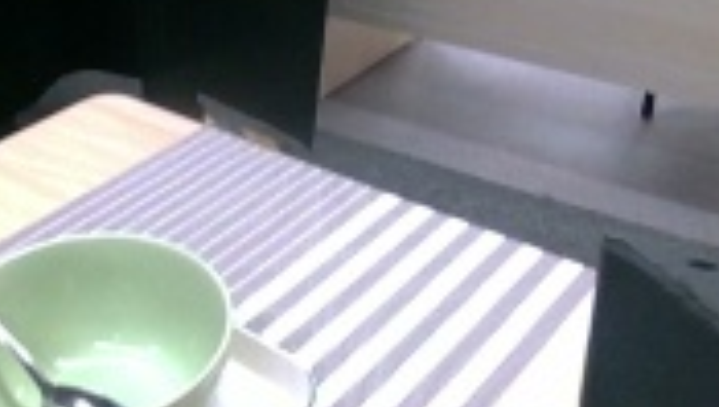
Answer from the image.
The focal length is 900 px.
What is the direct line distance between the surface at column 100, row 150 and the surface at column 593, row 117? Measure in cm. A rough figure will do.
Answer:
154
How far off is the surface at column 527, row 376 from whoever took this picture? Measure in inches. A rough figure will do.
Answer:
17
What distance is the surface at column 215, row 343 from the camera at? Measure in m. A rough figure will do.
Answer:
0.36
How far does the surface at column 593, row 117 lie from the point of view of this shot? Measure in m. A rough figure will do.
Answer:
1.98
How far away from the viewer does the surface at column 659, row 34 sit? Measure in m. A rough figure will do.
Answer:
1.54
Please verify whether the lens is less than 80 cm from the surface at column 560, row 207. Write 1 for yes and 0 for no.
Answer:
0
